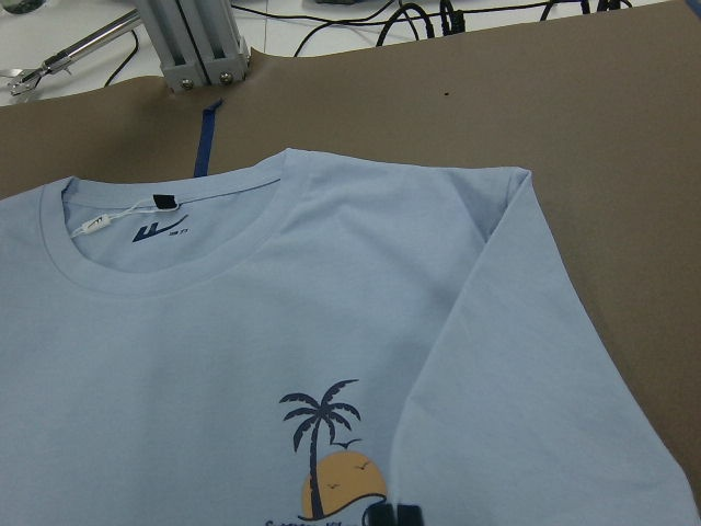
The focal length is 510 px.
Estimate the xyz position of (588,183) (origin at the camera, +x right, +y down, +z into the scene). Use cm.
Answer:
(14.7, -4.8, 31.5)

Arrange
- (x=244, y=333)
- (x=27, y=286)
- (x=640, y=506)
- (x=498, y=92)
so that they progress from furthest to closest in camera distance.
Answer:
(x=498, y=92) → (x=27, y=286) → (x=244, y=333) → (x=640, y=506)

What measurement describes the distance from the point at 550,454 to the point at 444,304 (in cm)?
9.1

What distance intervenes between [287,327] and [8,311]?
177mm

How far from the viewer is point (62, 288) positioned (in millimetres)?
315

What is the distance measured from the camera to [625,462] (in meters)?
0.212

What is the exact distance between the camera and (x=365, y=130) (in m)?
0.371

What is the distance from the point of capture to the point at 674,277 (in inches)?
10.61

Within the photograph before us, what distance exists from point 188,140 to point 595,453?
0.335 metres

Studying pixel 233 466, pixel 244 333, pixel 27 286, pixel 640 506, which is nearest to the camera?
pixel 640 506

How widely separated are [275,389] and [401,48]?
307 millimetres

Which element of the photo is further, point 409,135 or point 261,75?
point 261,75

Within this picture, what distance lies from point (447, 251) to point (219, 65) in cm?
24.7

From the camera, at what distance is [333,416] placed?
0.808 ft

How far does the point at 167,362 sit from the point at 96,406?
0.040 m

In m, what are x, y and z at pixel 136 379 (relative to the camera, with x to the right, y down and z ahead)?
(-0.115, 0.063, 0.271)

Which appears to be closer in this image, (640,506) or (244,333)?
(640,506)

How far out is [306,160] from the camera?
1.175 feet

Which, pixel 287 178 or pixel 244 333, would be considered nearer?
pixel 244 333

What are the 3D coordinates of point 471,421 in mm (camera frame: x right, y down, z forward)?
(53, 71, 224)

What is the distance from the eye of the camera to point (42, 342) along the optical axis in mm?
293

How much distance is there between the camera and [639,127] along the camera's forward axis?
1.112 feet

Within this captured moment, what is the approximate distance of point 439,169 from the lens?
33.7cm
